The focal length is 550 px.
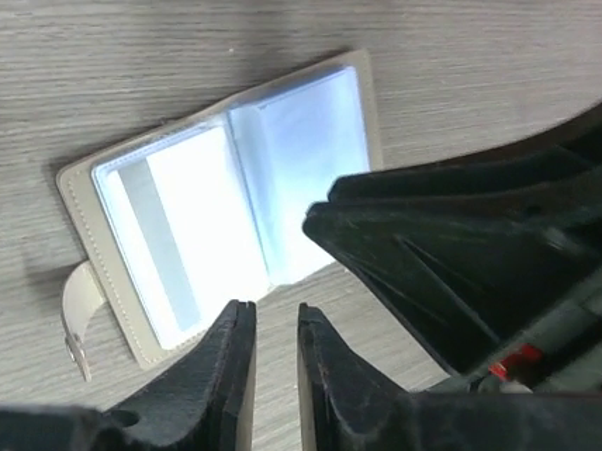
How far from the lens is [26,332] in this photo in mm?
217

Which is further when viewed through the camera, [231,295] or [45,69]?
[231,295]

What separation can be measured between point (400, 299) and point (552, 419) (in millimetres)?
167

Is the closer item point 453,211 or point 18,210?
point 453,211

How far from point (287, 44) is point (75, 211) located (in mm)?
119

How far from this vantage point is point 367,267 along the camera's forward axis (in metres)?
0.20

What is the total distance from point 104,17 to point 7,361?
13.9 centimetres

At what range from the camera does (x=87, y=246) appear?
0.22 m

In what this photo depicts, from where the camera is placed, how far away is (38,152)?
20.0 centimetres

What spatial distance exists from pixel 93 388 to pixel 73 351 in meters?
0.03

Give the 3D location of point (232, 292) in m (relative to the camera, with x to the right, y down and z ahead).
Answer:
(-0.033, 0.033, 0.267)

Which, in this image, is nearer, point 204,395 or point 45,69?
point 204,395

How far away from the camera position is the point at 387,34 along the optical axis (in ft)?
0.94

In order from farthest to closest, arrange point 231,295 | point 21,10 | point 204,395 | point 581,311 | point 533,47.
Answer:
point 533,47 → point 231,295 → point 21,10 → point 581,311 → point 204,395

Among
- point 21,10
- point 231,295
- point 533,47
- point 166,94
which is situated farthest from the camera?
point 533,47

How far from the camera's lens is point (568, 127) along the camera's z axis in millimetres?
183

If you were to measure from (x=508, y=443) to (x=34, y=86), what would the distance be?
20.2cm

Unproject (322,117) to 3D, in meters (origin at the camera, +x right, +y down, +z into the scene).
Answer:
(0.010, -0.050, 0.258)

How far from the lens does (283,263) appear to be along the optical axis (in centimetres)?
27.4

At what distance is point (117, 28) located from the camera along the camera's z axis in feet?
0.67

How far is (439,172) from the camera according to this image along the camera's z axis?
198mm

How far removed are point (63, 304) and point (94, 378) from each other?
1.75 inches

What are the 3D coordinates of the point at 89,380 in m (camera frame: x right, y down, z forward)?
(-0.095, 0.069, 0.241)
